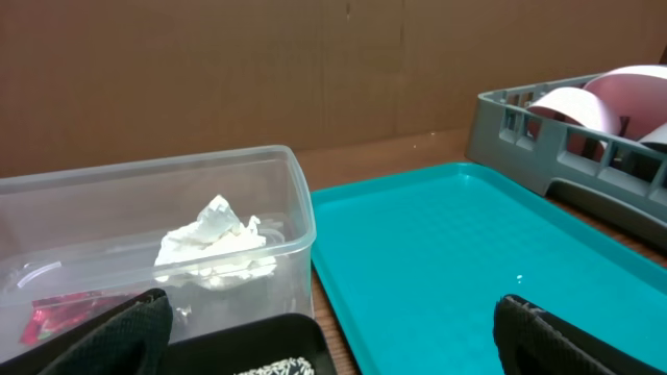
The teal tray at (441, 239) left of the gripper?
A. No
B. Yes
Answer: A
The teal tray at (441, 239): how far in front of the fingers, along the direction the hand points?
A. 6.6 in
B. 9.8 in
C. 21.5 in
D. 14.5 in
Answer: B
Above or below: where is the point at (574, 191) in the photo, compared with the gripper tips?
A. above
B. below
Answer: A
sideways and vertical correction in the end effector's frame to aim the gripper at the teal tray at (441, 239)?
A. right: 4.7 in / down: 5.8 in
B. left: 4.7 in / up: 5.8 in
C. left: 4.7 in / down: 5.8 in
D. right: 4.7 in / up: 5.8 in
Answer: A
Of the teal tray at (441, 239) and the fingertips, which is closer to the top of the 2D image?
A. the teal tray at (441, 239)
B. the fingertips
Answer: A
